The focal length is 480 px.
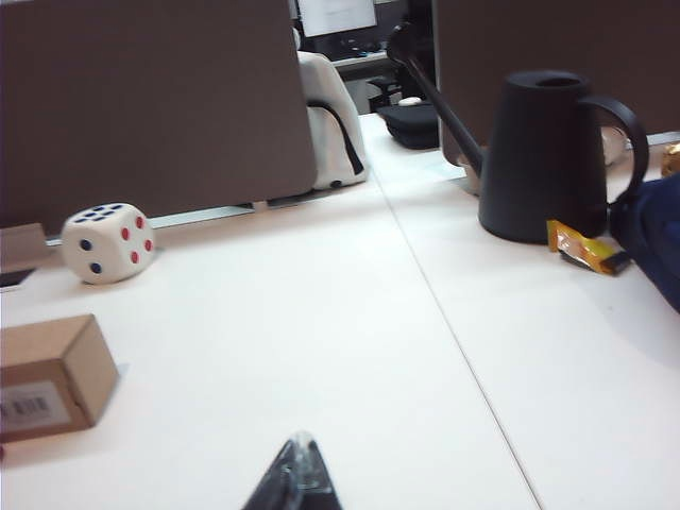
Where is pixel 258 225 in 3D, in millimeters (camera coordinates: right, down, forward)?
(-133, -42, 733)

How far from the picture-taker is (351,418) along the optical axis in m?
0.35

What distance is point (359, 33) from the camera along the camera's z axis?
3.54 m

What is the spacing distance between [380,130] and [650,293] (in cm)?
89.1

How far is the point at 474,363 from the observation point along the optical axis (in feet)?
1.25

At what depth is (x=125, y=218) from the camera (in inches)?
24.09

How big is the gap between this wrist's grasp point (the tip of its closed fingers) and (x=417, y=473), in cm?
23.0

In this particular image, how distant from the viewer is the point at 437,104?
2.244 ft

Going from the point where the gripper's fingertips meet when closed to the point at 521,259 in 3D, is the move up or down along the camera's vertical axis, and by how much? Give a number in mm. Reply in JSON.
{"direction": "up", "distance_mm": 30}

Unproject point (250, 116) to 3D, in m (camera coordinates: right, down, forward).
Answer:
(-0.141, -0.202, 0.713)

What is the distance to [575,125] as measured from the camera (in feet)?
1.64

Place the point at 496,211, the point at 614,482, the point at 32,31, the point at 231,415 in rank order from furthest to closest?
1. the point at 32,31
2. the point at 496,211
3. the point at 231,415
4. the point at 614,482

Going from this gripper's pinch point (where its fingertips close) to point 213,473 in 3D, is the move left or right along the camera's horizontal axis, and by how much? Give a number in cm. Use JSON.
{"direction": "left", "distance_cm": 7.9}

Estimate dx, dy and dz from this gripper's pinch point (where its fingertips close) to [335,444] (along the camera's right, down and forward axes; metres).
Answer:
(0.002, 0.092, 0.231)

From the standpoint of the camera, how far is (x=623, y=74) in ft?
2.31

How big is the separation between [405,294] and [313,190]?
0.41 m

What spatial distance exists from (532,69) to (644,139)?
28.3cm

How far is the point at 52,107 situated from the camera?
2.225 feet

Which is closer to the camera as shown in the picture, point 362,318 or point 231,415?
point 231,415

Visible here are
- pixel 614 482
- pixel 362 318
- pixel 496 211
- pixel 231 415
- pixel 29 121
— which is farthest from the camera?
pixel 29 121

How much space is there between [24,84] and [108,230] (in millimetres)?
263

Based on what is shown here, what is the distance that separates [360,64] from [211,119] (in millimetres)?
2906

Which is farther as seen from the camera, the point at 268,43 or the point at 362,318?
the point at 268,43

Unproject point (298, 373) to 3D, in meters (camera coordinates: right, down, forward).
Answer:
(-0.040, 0.100, 0.401)

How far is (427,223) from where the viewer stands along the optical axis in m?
0.65

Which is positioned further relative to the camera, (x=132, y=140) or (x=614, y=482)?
(x=132, y=140)

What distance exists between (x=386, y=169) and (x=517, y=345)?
0.57 m
